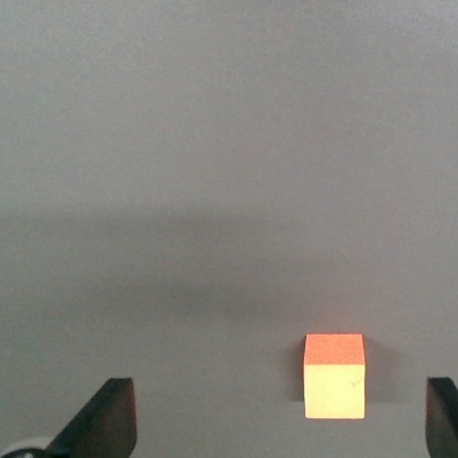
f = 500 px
**Question:** Sanity check: how long is the orange block really? Round it.
**Answer:** 0.08 meters.

**Question:** What gripper opening do I need for the orange block? Round it.
**Answer:** 0.06 meters.

